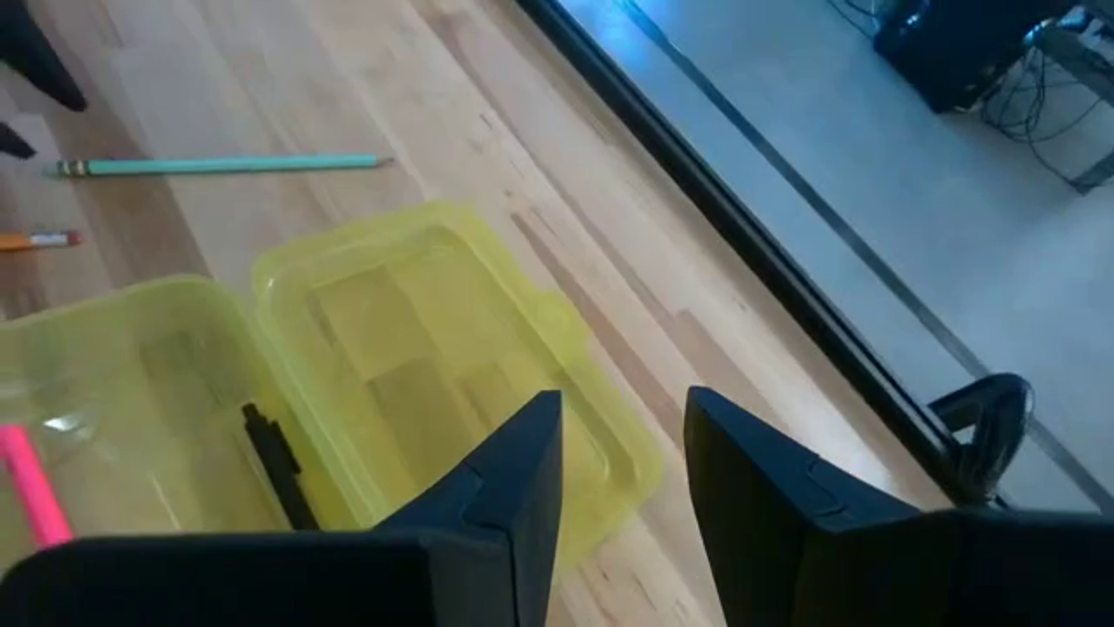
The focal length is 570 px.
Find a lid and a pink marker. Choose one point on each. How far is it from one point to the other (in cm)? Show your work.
Lid: at (420, 340), depth: about 31.9 cm
Pink marker: at (18, 450), depth: about 24.3 cm
Gap in the image plane: about 16.2 cm
Depth gap = 31.9 - 24.3 = 7.6 cm
Straight-line distance = sqrt(gap in the image plane^2 + depth gap^2) = sqrt(16.2^2 + 7.6^2) = 17.9 cm
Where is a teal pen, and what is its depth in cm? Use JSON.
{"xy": [75, 168], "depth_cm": 31.8}
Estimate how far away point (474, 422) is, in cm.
30.2
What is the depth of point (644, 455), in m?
0.315
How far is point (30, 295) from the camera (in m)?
0.280
